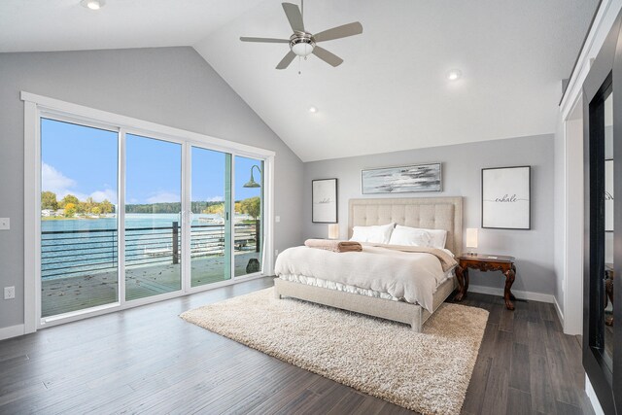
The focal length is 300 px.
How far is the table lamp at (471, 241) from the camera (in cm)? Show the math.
Endpoints: (472, 228), (472, 255)
Physical size ≈ 37.1 cm
Size in pixels = 255 − 228 = 27 px
Distance from the camera = focal length × physical size / size in pixels = 300 × 37.1 / 27 = 412.2 cm
